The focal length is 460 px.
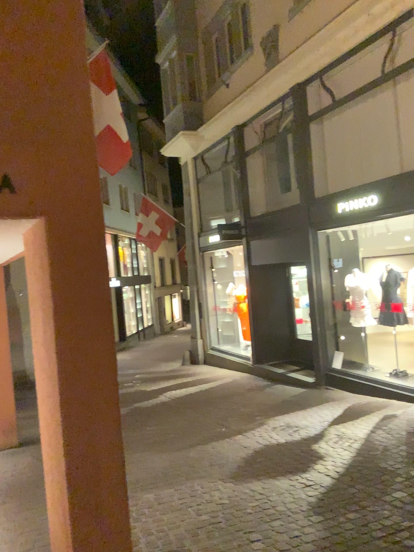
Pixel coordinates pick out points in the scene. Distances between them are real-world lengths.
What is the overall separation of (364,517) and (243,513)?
2.94 ft

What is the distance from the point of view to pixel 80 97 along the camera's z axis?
7.56 feet

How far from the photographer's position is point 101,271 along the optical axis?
2.32 m

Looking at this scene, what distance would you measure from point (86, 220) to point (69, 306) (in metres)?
0.43

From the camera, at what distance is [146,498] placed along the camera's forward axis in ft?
13.4

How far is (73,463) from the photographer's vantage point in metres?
2.20

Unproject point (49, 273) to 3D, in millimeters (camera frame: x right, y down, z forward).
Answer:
(-780, 19, 2291)

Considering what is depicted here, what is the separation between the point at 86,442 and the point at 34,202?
118cm

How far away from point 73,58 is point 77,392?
1651 millimetres

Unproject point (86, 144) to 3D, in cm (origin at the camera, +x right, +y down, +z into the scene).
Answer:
(-60, -63, 231)

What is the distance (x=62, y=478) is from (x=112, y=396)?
17.9 inches

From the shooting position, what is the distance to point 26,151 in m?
2.17

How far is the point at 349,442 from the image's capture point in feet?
16.1

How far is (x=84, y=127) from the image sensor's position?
2.31 metres

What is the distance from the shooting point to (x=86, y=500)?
2.23 m

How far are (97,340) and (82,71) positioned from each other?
1.36 meters

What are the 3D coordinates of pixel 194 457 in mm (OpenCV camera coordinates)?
(-130, 2033, 4988)

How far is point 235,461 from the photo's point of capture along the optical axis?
473cm
